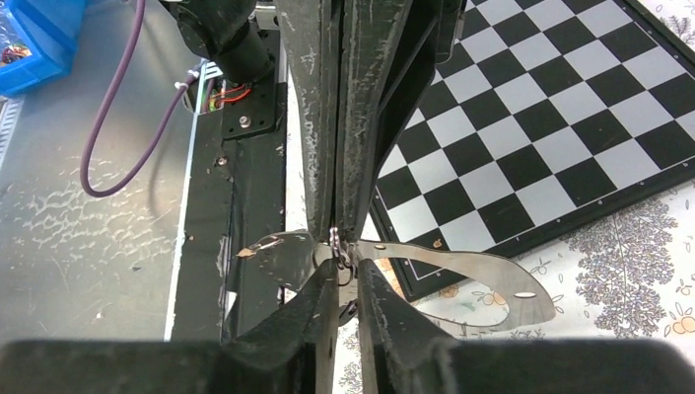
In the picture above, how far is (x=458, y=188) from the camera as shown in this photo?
1.255 feet

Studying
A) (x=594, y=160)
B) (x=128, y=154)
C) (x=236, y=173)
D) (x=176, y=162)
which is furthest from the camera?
(x=128, y=154)

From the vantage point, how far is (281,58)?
0.55 m

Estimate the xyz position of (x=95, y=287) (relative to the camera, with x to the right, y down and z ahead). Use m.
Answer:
(-0.289, 0.104, 0.482)

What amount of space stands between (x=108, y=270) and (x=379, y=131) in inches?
18.03

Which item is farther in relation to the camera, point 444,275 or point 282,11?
point 444,275

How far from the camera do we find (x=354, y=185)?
0.402 feet

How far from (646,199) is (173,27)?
0.65 meters

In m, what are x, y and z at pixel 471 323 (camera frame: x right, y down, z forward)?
(0.104, 0.105, 0.350)

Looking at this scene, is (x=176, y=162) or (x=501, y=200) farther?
(x=176, y=162)

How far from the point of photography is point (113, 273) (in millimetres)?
484

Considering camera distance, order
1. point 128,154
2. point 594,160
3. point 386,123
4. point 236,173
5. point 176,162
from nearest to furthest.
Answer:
point 386,123 → point 594,160 → point 236,173 → point 176,162 → point 128,154

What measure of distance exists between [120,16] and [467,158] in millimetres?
632

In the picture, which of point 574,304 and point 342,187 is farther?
point 574,304

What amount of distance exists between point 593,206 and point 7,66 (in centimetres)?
79.5

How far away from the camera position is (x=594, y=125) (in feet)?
1.21

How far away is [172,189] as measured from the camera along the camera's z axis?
20.16 inches

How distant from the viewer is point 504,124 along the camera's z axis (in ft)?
1.30

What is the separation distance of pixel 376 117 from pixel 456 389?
0.325 feet

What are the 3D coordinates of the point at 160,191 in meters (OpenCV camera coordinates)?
(-0.226, -0.007, 0.516)

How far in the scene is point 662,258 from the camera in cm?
32.9

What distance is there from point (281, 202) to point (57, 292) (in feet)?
0.97

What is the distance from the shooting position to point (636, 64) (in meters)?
0.38
